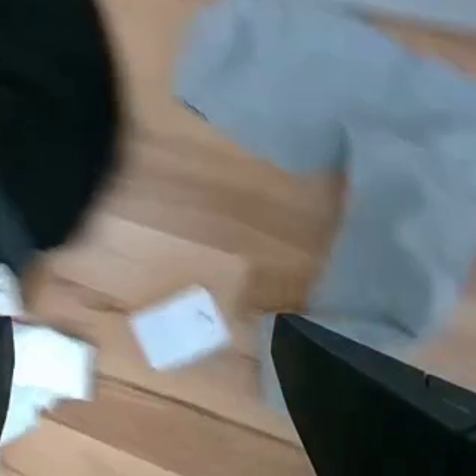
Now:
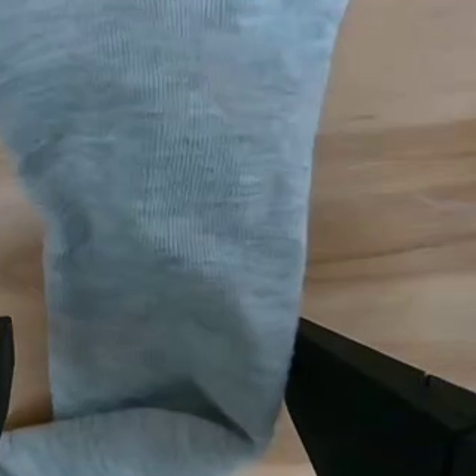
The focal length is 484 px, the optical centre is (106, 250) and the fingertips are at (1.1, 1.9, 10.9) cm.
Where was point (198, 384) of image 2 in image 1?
[393, 313]
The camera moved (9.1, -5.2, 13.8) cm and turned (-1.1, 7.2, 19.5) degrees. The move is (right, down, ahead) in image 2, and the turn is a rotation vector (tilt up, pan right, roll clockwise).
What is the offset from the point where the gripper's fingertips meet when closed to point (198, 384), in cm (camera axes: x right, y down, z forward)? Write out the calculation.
In image 1: (393, 313)
Lens distortion: small
Corrected for the turn = (393, 313) rotated by (1.1, -7.2, -19.5) degrees = (320, 217)
Parallax in y = 217 - 384 = -167 px
Pixels from centre = 217 - 250 = -33 px
Depth = (focal length * move down - pixels from centre * move ahead) / parallax = (484 * (-5.2) - (-33) * 13.8) / (-167) = (-2516.8 - (-455.4)) / (-167) = -2061.4 / (-167) = 12.3 cm
Right of the camera = (x - centre x) * depth / focal length = (198 - 106) * 12.3 / 484 = 2.3 cm
Down from the camera = (y - centre y) * depth / focal length = (384 - 250) * 12.3 / 484 = 3.4 cm
Offset = (right, down, depth) - fingertips = (2.3, 3.4, 12.3) - (1.1, 1.9, 10.9) = (1.2, 1.5, 1.4) cm
Between the fingers? no
